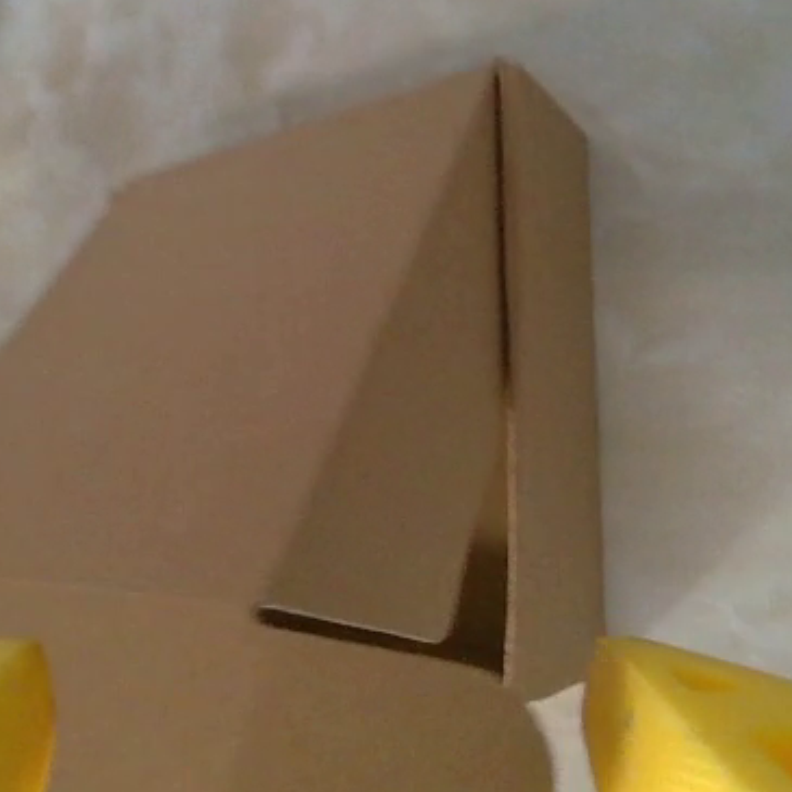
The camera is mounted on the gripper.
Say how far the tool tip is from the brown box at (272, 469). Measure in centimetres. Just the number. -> 5.9
